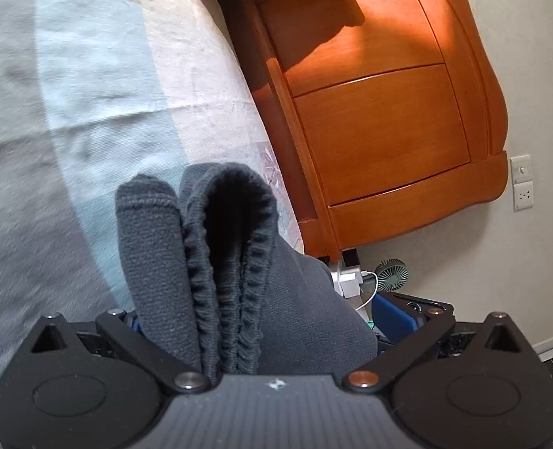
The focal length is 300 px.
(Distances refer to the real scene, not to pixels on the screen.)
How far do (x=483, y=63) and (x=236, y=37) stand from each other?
0.648 m

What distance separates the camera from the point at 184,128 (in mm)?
342

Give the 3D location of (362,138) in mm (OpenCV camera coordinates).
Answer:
(190, -190, 619)

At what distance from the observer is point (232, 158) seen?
444mm

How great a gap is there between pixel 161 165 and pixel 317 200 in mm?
432

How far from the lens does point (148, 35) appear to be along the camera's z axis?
0.295 metres

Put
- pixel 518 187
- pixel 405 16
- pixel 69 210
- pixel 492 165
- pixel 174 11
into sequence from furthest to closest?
pixel 518 187 → pixel 492 165 → pixel 405 16 → pixel 174 11 → pixel 69 210

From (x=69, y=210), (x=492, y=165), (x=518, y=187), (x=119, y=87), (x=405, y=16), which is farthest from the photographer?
(x=518, y=187)

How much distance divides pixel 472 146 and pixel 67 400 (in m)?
0.829

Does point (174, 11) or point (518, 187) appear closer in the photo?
point (174, 11)

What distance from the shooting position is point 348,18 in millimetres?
536

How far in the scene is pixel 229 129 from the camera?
455mm

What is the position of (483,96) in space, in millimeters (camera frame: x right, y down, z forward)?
(548, -339, 584)

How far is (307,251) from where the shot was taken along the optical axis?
2.371 ft

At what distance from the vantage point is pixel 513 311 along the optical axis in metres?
0.879

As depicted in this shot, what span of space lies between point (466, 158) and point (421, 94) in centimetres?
20.0

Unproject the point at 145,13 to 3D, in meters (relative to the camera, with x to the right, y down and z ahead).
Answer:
(-0.173, -0.279, 0.288)

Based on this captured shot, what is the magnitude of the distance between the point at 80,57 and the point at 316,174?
0.534 metres

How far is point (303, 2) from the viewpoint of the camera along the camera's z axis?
53.1 cm

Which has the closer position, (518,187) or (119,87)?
(119,87)

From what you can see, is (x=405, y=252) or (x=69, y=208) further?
(x=405, y=252)

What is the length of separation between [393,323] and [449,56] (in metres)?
0.748

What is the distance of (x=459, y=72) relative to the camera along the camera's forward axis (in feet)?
1.866
